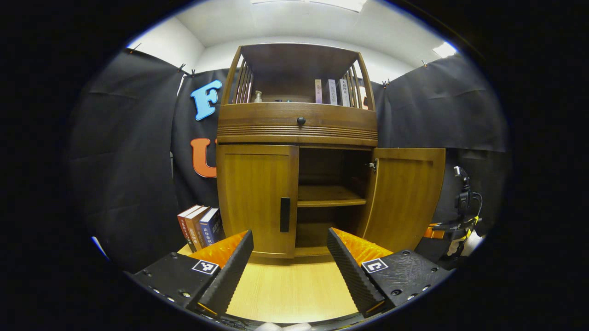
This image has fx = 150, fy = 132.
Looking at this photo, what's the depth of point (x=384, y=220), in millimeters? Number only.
356

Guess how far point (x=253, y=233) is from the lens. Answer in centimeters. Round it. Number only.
47

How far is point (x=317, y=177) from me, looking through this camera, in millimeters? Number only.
794

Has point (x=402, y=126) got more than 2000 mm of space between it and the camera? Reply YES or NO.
NO.

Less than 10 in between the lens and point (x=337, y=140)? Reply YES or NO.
NO.

